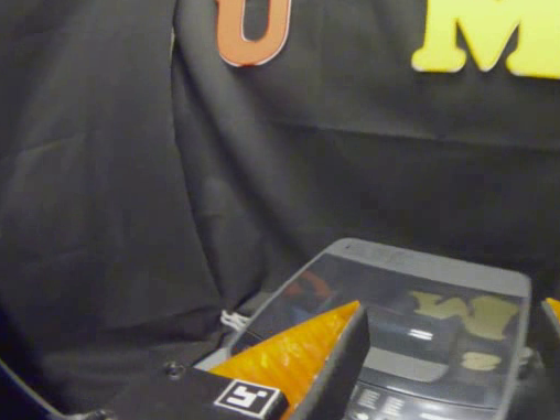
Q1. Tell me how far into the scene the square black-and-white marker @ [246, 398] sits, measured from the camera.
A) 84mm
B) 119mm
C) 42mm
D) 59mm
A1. A) 84mm

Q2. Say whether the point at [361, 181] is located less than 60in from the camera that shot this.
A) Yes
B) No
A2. A) Yes

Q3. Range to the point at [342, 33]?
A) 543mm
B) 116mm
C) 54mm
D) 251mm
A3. A) 543mm

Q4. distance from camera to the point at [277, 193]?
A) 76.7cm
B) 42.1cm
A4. A) 76.7cm

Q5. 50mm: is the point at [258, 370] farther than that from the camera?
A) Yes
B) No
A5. A) Yes

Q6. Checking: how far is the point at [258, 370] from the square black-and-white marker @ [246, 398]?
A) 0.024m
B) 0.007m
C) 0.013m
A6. A) 0.024m

